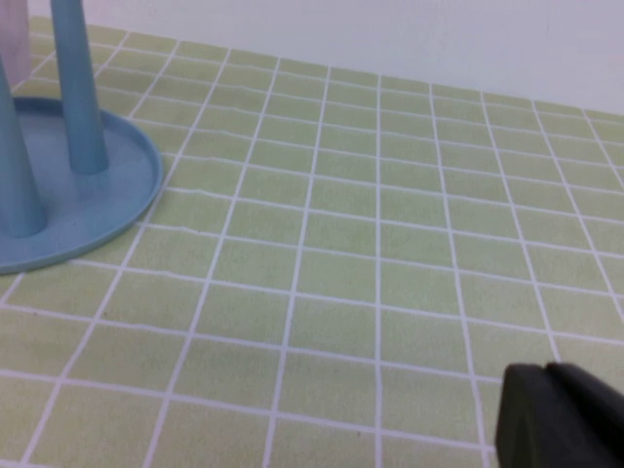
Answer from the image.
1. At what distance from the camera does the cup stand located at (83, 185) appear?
38 centimetres
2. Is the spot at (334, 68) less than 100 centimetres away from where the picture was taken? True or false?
true
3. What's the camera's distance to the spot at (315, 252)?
36 centimetres
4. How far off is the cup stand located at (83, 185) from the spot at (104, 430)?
18 centimetres
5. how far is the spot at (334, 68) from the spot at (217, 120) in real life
16 centimetres
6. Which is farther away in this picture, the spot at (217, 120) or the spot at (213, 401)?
the spot at (217, 120)
